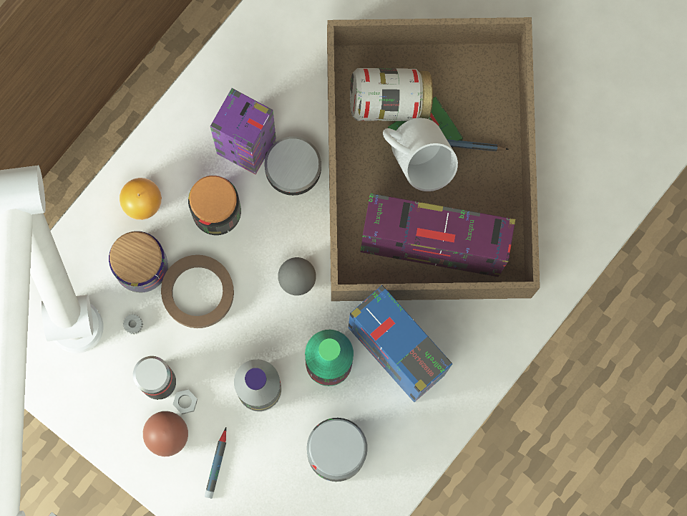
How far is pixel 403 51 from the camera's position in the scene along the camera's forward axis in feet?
10.229

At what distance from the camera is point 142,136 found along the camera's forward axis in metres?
3.097

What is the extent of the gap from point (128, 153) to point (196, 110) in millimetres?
122

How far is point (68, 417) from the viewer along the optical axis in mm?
3035

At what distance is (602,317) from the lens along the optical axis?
3678mm

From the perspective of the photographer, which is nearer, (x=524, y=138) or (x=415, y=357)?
(x=415, y=357)

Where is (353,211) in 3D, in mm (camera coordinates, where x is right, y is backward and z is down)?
(15, -3081, -70)

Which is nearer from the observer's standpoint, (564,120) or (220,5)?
(564,120)

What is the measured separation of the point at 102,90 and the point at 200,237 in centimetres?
65.8

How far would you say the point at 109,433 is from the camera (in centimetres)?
303.2

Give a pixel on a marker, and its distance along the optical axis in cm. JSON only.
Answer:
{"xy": [216, 466], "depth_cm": 301.5}

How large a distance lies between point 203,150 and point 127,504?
814 millimetres

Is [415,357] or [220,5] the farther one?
[220,5]

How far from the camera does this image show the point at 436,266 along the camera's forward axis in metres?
3.071

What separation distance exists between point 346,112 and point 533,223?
0.348 meters

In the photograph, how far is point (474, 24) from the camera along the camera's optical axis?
3008 millimetres

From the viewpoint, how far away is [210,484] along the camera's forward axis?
3.011 meters

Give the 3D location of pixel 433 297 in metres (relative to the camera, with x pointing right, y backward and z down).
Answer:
(0.133, -3.034, 0.058)

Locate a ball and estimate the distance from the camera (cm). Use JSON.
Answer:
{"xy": [165, 433], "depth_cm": 296.7}
